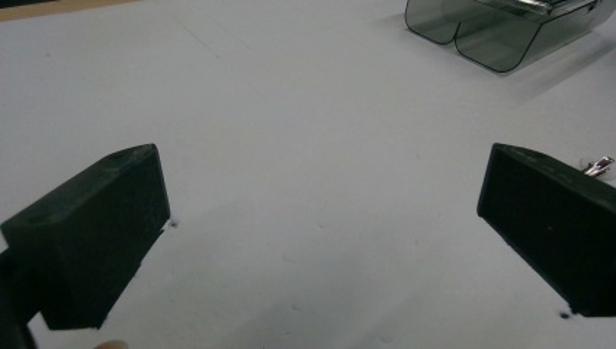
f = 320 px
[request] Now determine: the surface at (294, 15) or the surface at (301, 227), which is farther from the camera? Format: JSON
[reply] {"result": "surface at (294, 15)"}
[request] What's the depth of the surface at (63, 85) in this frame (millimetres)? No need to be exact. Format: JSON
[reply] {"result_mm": 220}
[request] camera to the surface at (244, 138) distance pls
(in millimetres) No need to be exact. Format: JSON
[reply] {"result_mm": 193}
